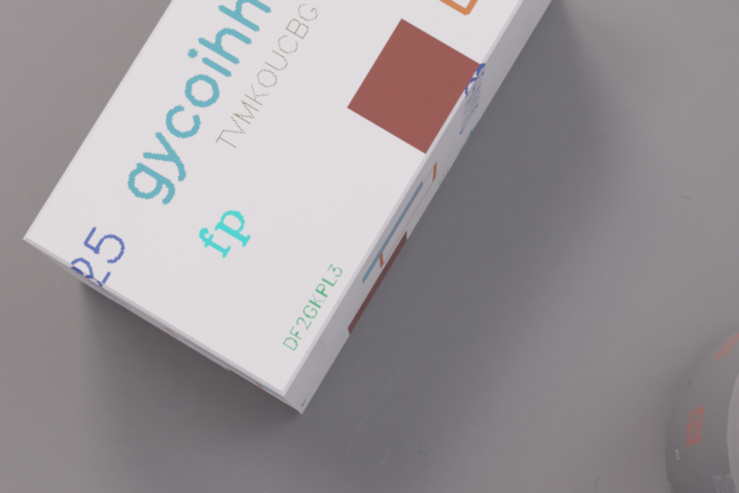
Is the point at <80, 137> more distant from the camera than 1000 millimetres?
No

The point at <118, 407> or the point at <353, 95>: which one is farther away from the camera? Tell me briefly.
I'd go with the point at <118, 407>.

How far away does the point at <490, 99> sit from the point where this was shot? Tell me briefly.
Roughly 537 millimetres from the viewpoint.

Now find how far the point at <353, 95> is from the point at <80, 137>. Tell me briefly.
Estimated: 111 millimetres.

How much extra depth does the point at <264, 489> have over the point at <248, 206>? Tell me briefly.
Approximately 73 millimetres.

how far away is the point at <440, 76> from the camera in this shot
Tell me briefly.
Around 458 millimetres.

What's the spatial distance between the point at <490, 99> and the point at <264, 489>? Tell me briefly.
Estimated: 118 millimetres.

